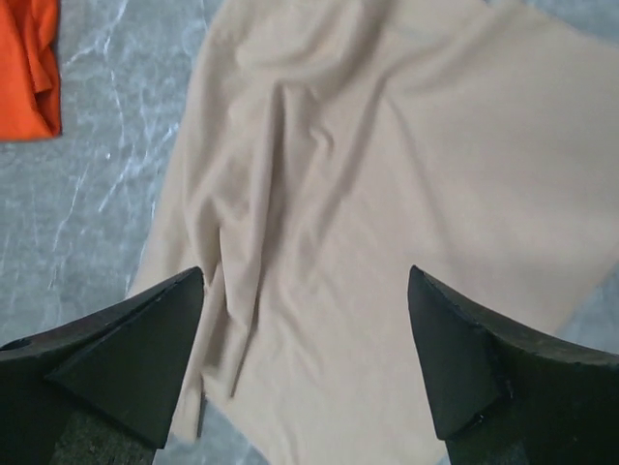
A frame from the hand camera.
Work out how far left or right the tan cloth at pixel (366, 139) is from the claw. Tell me briefly.
I'd say 4.5 cm to the right.
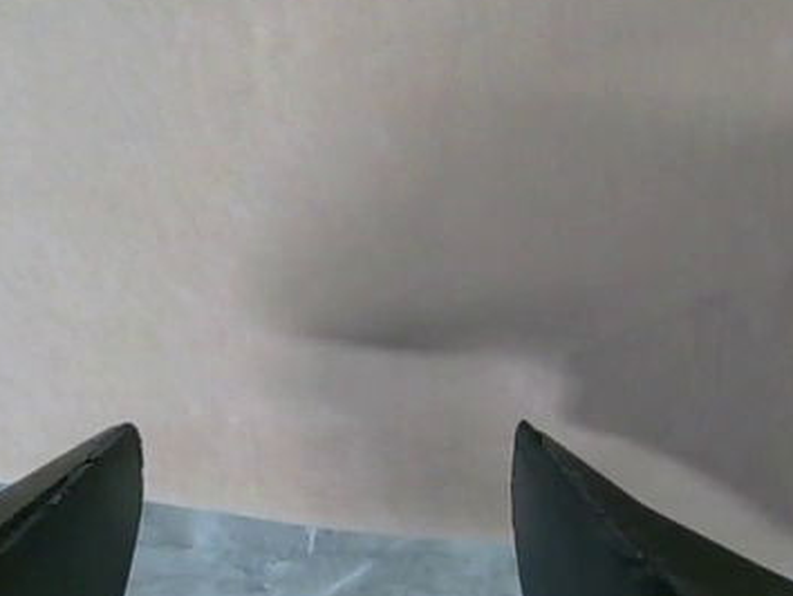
Work out how far left or right the tan cloth at pixel (319, 146) is from the claw. Tell me briefly.
I'd say 0.1 cm to the left.
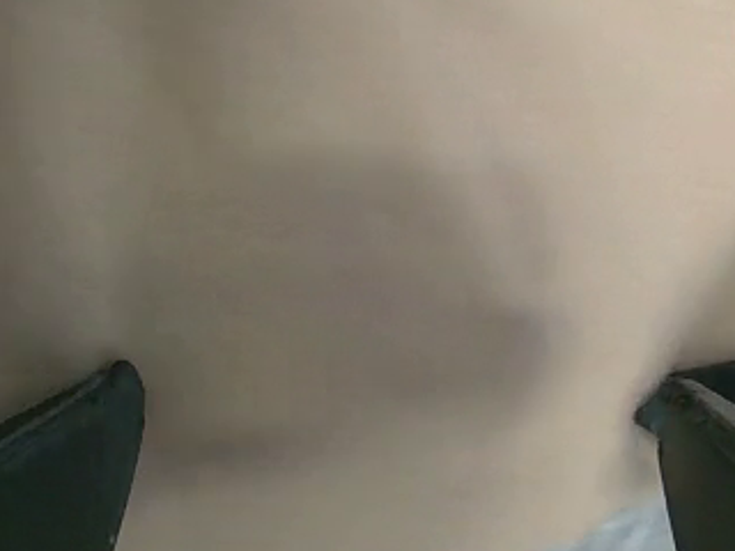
Work out how far left or right the tan cloth at pixel (352, 81) is from the claw. Tell me briefly.
I'd say 1.0 cm to the left.
